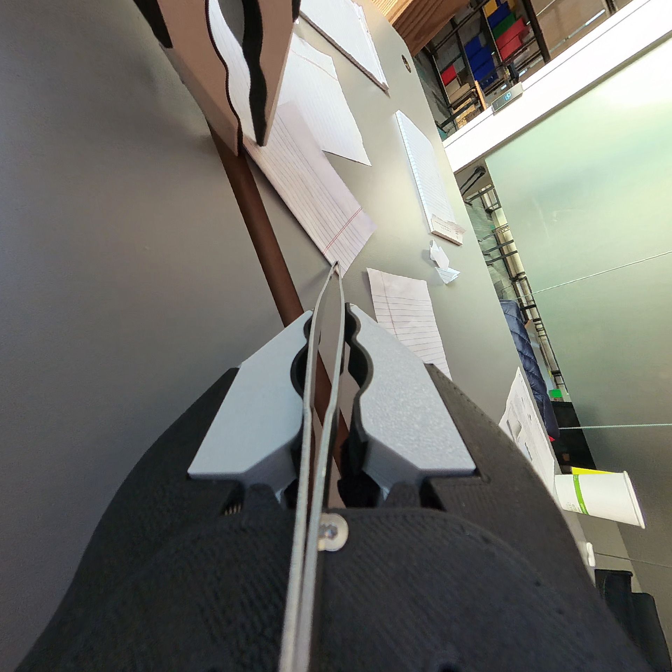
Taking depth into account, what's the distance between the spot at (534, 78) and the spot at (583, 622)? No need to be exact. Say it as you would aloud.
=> two hundred thirty centimetres
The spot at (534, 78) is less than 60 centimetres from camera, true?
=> no
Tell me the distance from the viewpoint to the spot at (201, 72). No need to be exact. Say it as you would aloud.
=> fourteen centimetres
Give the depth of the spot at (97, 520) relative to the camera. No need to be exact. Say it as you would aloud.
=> ten centimetres
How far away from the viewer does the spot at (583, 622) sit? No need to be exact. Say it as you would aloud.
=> four centimetres
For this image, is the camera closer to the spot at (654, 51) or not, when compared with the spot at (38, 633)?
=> no
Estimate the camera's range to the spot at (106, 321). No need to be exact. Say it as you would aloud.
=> eleven centimetres
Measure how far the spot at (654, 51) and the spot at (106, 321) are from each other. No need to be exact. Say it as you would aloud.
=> two hundred thirty-six centimetres
